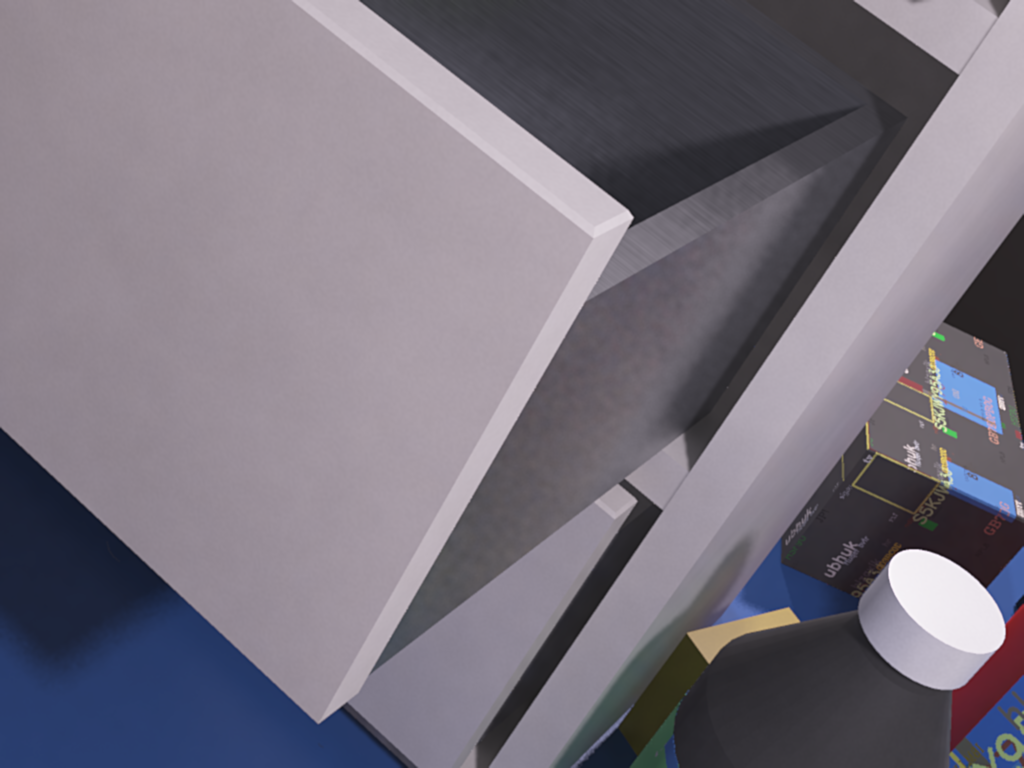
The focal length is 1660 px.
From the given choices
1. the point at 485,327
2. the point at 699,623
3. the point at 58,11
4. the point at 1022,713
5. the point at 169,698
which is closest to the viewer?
the point at 485,327

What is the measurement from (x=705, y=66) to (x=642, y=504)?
0.126 meters

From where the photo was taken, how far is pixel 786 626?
1.331ft

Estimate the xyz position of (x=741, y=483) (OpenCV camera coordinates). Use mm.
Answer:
(56, 24, 403)

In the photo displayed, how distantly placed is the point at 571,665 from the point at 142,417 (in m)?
0.187

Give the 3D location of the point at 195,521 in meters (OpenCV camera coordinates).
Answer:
(-0.057, 0.025, 0.300)

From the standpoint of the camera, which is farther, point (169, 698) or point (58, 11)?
point (169, 698)

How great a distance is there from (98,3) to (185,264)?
45mm

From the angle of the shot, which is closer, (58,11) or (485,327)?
(485,327)

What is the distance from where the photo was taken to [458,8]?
1.397ft

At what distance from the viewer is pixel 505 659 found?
447 mm

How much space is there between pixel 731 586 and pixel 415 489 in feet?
1.011

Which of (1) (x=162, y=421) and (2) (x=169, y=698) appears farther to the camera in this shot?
(2) (x=169, y=698)

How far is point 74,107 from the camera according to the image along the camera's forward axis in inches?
11.11

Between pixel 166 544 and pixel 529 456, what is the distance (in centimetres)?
6.9

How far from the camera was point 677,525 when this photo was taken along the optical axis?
1.368ft

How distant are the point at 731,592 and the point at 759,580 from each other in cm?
6.6

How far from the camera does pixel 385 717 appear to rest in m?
0.480

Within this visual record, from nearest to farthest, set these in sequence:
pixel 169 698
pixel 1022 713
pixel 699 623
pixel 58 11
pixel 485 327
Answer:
pixel 485 327 → pixel 58 11 → pixel 1022 713 → pixel 169 698 → pixel 699 623

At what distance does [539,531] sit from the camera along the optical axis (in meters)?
0.357

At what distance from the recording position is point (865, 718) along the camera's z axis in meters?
0.374

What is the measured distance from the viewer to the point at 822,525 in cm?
63.9

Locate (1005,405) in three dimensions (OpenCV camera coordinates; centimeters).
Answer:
(20.4, 0.9, 68.7)
